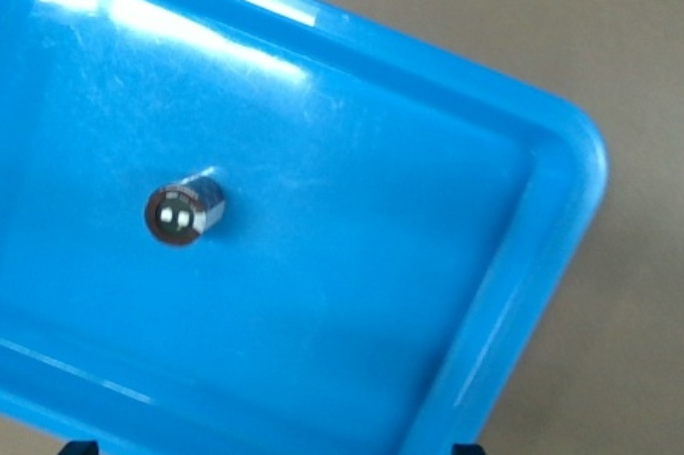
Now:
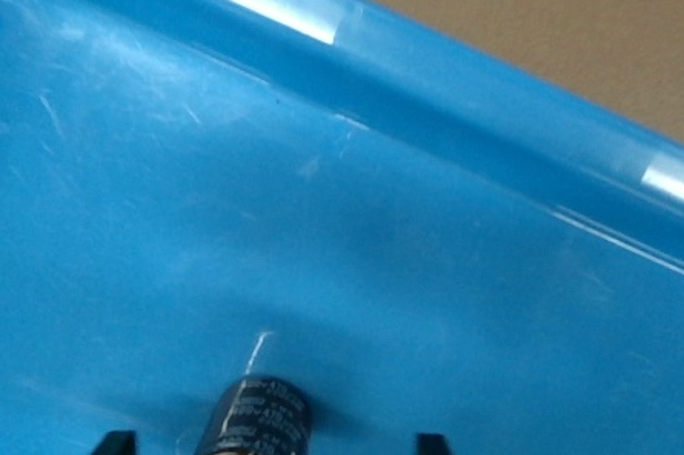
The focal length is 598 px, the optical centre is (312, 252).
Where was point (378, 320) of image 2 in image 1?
[256, 139]
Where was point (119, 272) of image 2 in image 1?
[115, 120]
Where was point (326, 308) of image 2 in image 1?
[227, 134]
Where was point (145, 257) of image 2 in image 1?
[129, 110]
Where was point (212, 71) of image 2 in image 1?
[159, 6]
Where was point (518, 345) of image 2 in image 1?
[332, 149]
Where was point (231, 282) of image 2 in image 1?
[175, 122]
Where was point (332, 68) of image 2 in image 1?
out of view
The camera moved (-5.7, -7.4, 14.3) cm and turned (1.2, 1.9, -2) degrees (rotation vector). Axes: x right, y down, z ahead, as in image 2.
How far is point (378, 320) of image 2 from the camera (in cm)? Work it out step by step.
Match in image 1: (256, 139)
Lens distortion: small
Corrected for the turn = (256, 139) rotated by (-1.2, -1.9, 2) degrees = (240, 149)
Disparity in y = 149 − 320 = -171 px
Pixels from centre = 149 − 252 = -103 px
Depth = (focal length × move down − pixels from centre × move ahead) ÷ disparity = (598 × (-7.4) − (-103) × 14.3) ÷ (-171) = (-4425.2 − (-1472.9)) ÷ (-171) = -2952.3 ÷ (-171) = 17.3 cm
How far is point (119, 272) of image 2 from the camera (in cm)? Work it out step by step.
Match in image 1: (115, 120)
Lens distortion: small
Corrected for the turn = (115, 120) rotated by (-1.2, -1.9, 2) degrees = (98, 124)
Disparity in y = 124 − 272 = -148 px
Pixels from centre = 124 − 252 = -128 px
Depth = (focal length × move down − pixels from centre × move ahead) ÷ disparity = (598 × (-7.4) − (-128) × 14.3) ÷ (-148) = (-4425.2 − (-1830.4)) ÷ (-148) = -2594.8 ÷ (-148) = 17.5 cm
